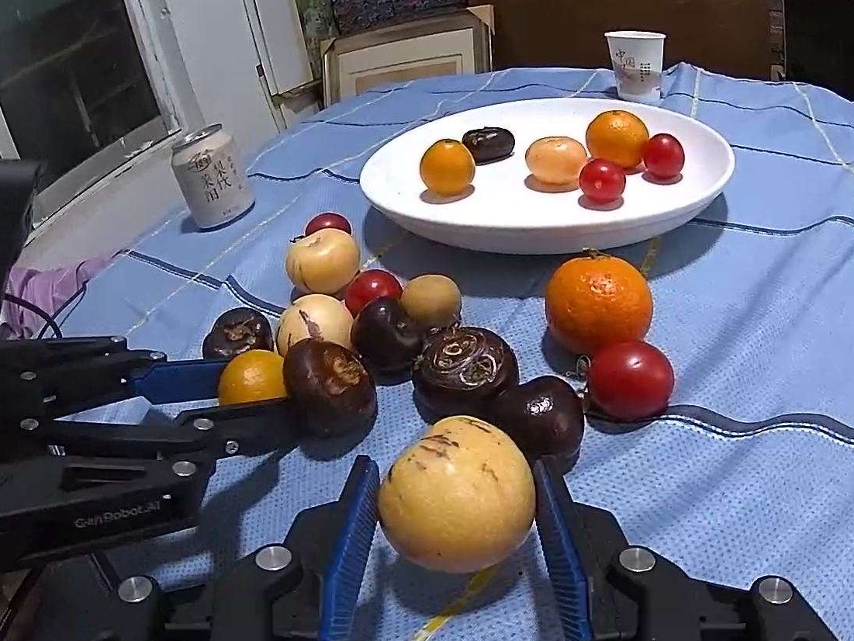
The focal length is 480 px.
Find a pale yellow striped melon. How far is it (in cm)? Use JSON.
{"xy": [458, 494], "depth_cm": 10.2}
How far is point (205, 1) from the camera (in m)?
1.041
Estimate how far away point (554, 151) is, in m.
0.288
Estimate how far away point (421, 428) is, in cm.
18.6
